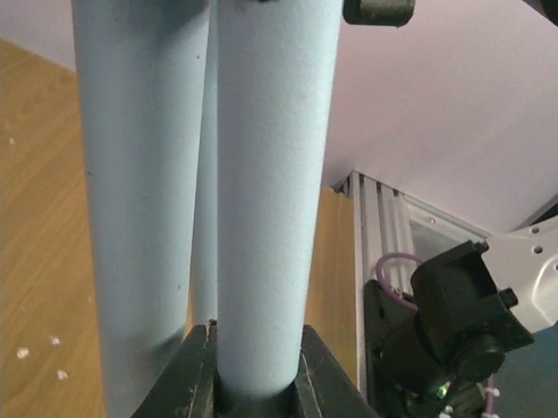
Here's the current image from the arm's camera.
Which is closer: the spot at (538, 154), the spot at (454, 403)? the spot at (454, 403)
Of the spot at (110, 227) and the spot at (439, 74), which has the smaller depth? the spot at (110, 227)
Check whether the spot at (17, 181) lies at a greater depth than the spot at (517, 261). yes
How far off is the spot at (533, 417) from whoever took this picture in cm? ~48.8 cm
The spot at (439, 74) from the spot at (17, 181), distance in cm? ~49.5 cm
